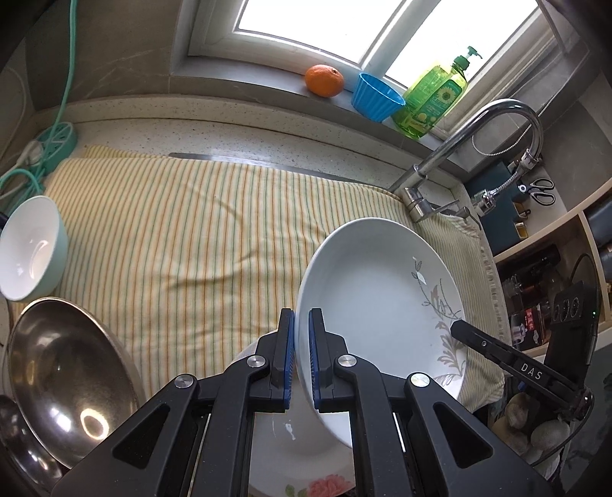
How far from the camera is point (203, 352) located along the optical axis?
19.1 centimetres

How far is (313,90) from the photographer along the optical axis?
0.354 meters

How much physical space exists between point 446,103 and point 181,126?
53.3 cm

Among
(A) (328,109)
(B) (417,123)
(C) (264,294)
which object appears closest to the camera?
(C) (264,294)

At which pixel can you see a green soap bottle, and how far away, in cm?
[435, 99], 35.5 cm

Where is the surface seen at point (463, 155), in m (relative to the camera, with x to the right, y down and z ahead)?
(0.509, -0.310, 0.563)

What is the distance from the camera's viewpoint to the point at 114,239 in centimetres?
19.3

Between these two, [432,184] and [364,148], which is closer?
[364,148]

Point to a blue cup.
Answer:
(376, 98)

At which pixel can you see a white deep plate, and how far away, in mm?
(375, 302), 177 mm

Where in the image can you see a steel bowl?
(64, 379)

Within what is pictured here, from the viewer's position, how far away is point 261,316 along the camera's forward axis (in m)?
0.227

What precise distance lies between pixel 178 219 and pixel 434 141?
0.655m

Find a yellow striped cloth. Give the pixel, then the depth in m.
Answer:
[191, 229], 0.233 m

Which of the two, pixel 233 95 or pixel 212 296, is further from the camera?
pixel 233 95

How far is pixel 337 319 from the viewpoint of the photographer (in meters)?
0.153

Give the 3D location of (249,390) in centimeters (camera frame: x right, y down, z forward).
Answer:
(-1.7, 4.4, 6.6)

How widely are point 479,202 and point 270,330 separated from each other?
469mm

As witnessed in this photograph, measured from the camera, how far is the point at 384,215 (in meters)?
0.365

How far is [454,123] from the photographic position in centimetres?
55.3

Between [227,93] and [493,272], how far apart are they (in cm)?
73.3

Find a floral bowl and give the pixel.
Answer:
(306, 458)

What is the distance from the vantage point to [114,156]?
251 mm
